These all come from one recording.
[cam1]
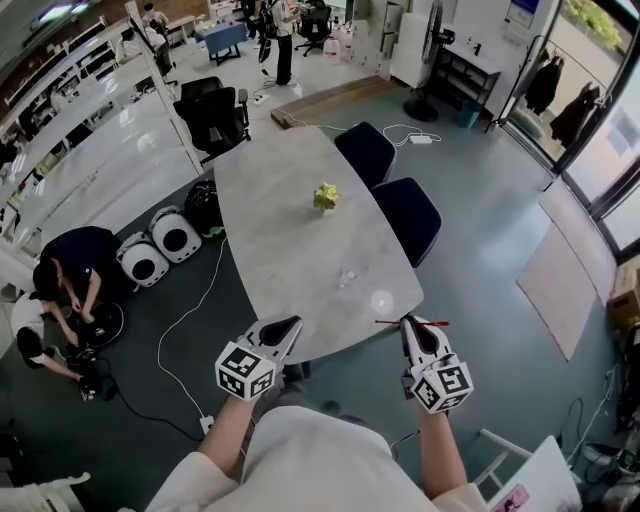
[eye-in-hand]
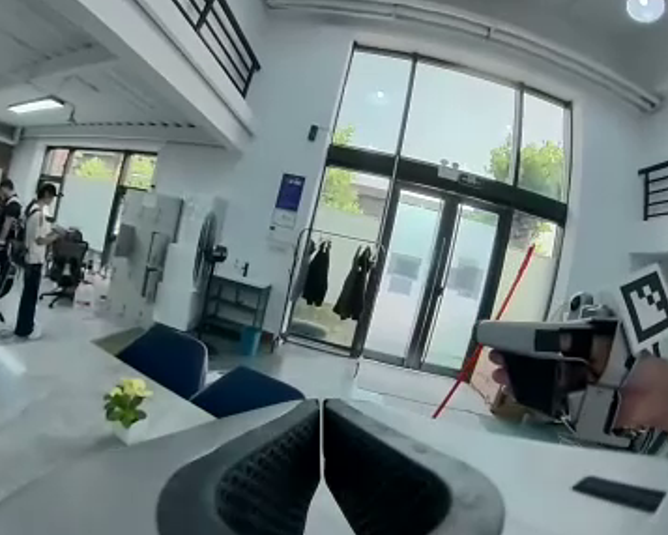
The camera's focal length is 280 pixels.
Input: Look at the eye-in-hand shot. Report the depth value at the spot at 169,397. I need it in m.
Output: about 0.80 metres
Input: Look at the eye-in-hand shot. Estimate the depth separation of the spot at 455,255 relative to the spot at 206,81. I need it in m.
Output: about 1.55 metres
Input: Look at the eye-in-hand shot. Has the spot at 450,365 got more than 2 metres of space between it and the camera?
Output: yes
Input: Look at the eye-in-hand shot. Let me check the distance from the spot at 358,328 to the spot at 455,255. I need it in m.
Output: about 1.78 metres
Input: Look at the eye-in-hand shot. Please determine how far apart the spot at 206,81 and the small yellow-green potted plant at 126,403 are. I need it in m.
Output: about 3.05 metres
